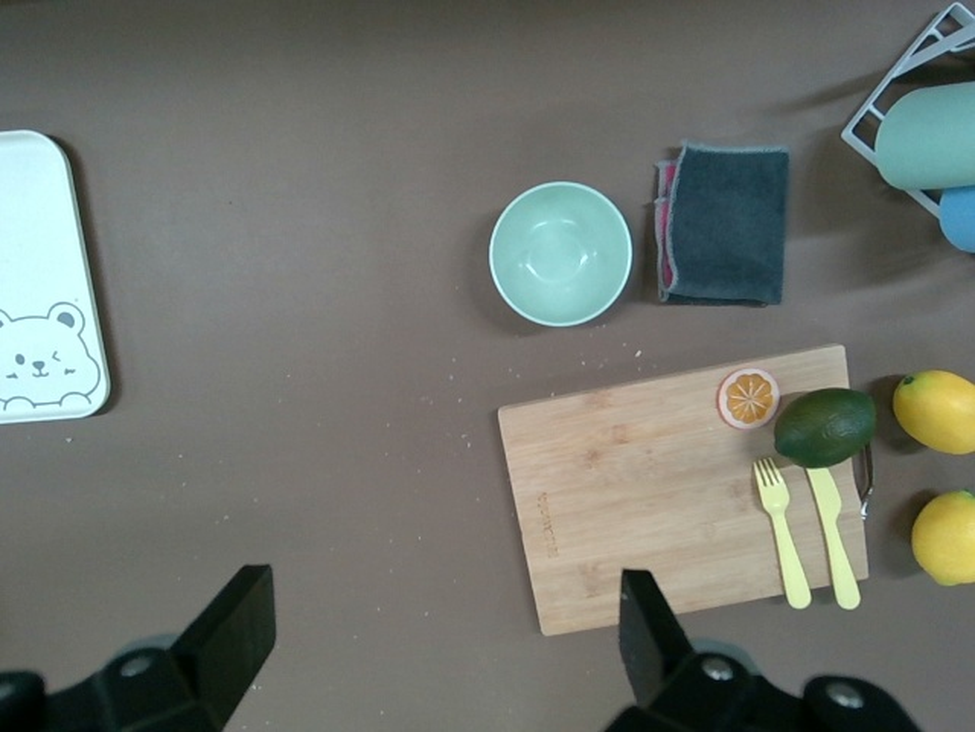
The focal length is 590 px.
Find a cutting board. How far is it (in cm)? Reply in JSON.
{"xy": [655, 488], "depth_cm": 56.3}
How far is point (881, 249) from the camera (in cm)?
54.0
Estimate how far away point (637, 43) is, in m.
0.520
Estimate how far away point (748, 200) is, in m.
0.523
